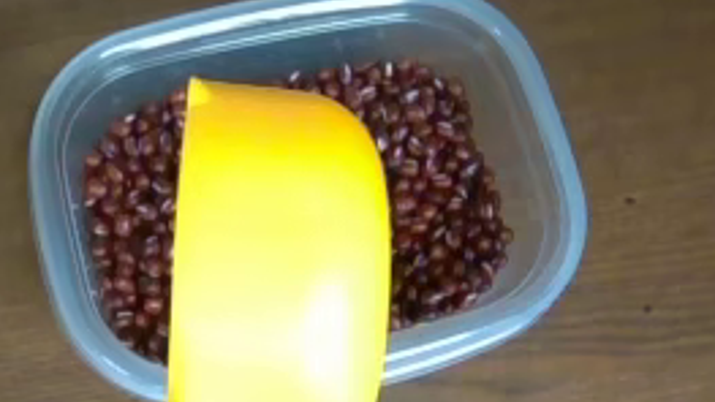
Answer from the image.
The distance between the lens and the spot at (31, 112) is 0.326 m.
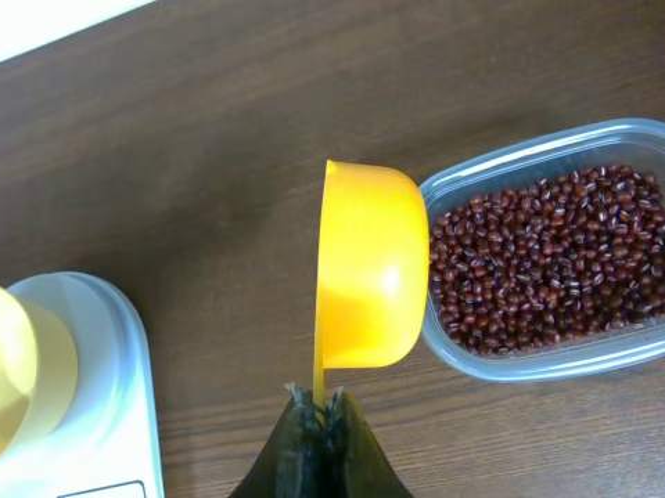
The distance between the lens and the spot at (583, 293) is 0.251 m.
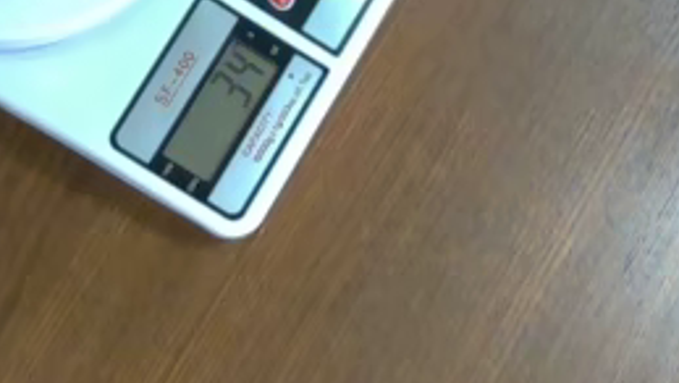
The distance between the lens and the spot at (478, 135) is 0.346 m.
